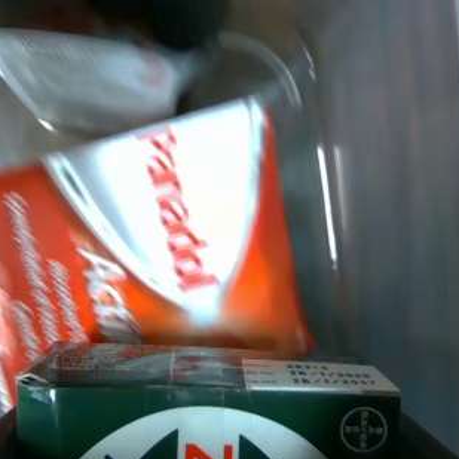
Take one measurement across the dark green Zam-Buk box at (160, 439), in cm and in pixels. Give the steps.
Physical size: about 5.8 cm
Opposite edges: (20, 439), (395, 439)
Size in the image = 395 - 20 = 375 px
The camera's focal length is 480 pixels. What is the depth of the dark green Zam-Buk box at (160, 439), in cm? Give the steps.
Distance = focal length * physical size / size in the image = 480 * 5.8 / 375 = 7.4 cm
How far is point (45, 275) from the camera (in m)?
0.105
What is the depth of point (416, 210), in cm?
16.3
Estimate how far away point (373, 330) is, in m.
0.163
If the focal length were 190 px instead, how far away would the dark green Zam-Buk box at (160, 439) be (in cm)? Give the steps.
Distance = focal length * physical size / size in the image = 190 * 5.8 / 375 = 2.9 cm
